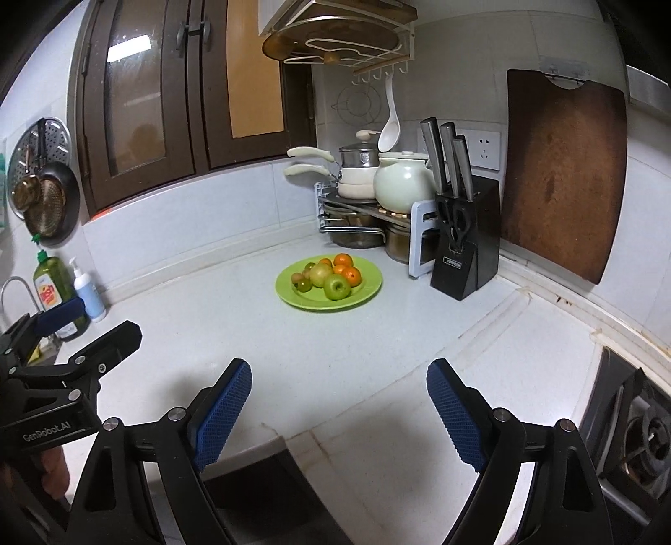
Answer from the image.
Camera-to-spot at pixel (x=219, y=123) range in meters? 0.583 m.
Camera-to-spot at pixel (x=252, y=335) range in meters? 0.426 m.
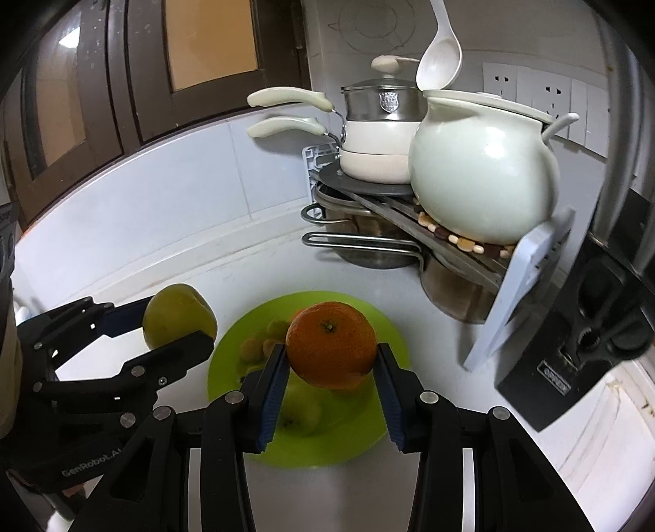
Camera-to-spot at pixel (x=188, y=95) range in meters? 0.323 m.
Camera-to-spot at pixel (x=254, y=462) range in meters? 0.191 m.
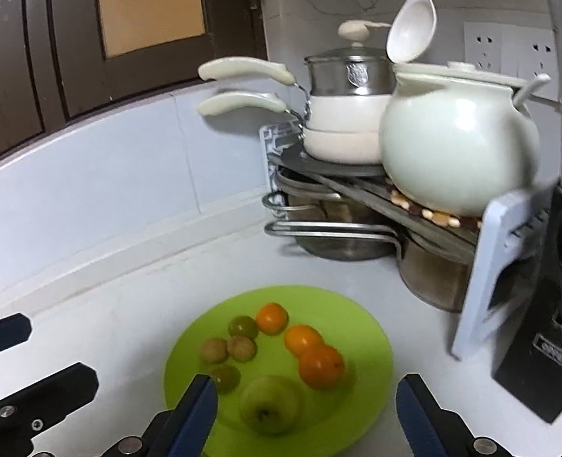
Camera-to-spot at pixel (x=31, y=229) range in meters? 0.426 m.
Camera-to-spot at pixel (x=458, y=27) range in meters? 0.360 m.
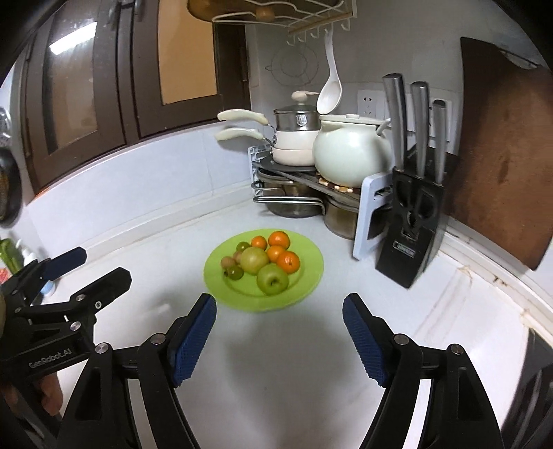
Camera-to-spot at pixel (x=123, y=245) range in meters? 0.490 m.
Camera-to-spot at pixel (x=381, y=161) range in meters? 0.323 m.
